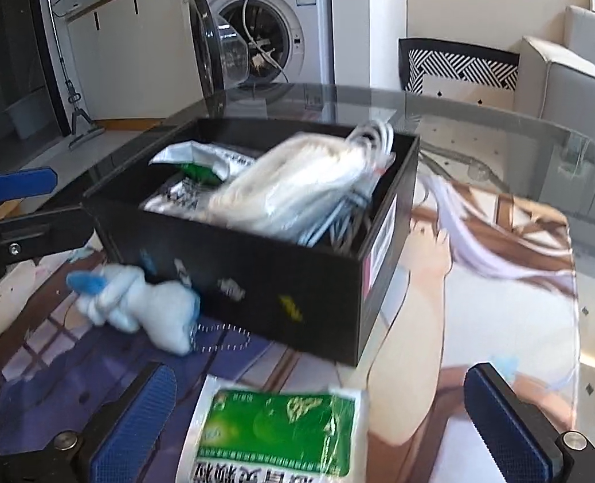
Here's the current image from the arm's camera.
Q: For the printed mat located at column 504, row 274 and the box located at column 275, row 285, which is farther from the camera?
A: The printed mat is further.
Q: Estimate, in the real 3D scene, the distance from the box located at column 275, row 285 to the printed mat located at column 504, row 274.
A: Looks like 6.0 inches.
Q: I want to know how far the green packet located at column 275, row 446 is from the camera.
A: It's 5.0 inches away.
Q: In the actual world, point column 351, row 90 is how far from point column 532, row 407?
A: Roughly 22.6 inches in a straight line.
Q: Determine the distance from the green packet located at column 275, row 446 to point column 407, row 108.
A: approx 20.5 inches
